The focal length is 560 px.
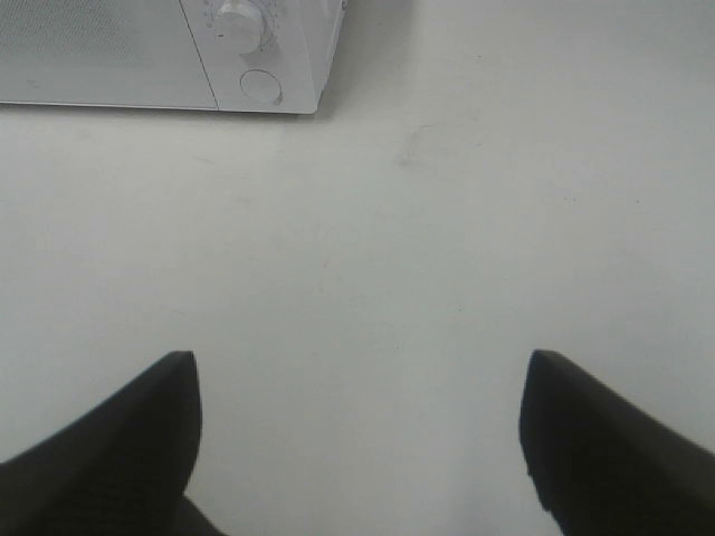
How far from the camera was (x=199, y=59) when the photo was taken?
1.552 feet

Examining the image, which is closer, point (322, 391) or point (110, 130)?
point (322, 391)

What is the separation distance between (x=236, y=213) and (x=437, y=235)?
0.17 metres

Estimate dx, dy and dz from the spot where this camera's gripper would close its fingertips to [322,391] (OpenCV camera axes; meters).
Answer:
(-0.024, 0.065, 0.248)

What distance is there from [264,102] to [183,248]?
15.2cm

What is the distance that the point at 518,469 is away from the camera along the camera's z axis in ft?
1.08

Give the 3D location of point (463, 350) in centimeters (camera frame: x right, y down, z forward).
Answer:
(7.1, 7.0, 37.8)

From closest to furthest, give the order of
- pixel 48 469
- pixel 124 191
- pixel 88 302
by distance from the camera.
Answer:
pixel 48 469
pixel 88 302
pixel 124 191

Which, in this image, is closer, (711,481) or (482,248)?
(711,481)

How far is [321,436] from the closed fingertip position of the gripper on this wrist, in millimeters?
248

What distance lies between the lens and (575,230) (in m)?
0.43

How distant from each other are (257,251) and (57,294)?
15.4cm

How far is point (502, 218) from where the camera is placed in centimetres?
44.1

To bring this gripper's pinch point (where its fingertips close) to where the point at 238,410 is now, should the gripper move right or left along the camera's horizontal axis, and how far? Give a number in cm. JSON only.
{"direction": "left", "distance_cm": 7.8}

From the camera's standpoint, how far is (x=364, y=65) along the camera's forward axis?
568 mm

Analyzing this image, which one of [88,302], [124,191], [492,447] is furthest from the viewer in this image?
[124,191]

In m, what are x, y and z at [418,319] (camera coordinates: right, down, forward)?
(0.043, 0.052, 0.394)

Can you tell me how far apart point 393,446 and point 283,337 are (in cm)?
10.7

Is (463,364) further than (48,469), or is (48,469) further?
(463,364)

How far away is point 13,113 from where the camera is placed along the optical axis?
0.56 meters

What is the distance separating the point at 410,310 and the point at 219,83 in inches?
10.38

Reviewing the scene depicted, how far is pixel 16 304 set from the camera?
1.403 feet

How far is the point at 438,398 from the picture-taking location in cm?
36.0

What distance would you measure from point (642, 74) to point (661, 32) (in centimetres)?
7.1

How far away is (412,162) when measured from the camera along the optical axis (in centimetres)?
48.4

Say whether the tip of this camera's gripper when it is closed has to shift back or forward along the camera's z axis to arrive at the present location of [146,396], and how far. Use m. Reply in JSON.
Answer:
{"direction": "back", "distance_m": 0.026}

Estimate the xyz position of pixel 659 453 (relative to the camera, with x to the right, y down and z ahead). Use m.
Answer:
(0.043, 0.030, 0.080)
